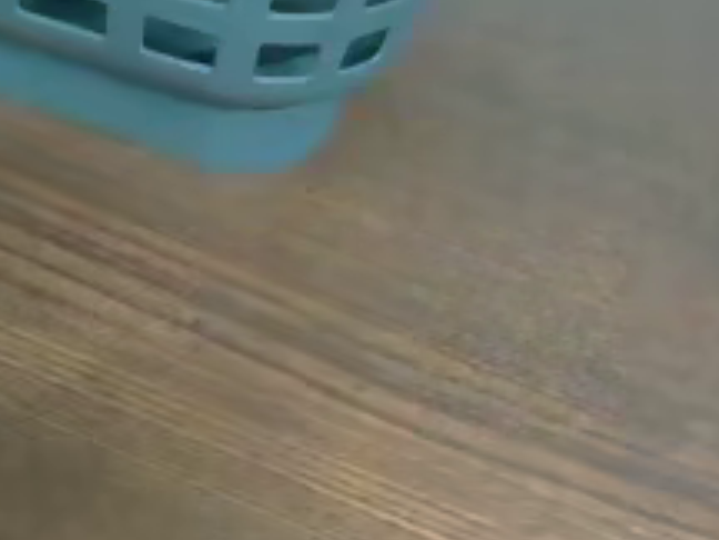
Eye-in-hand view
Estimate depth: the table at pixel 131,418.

26.8 cm

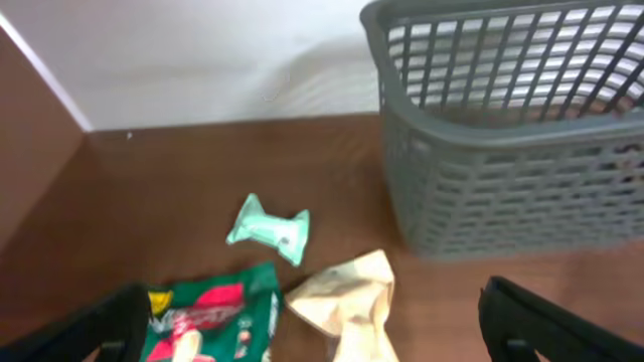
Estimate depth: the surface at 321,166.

62.2 cm

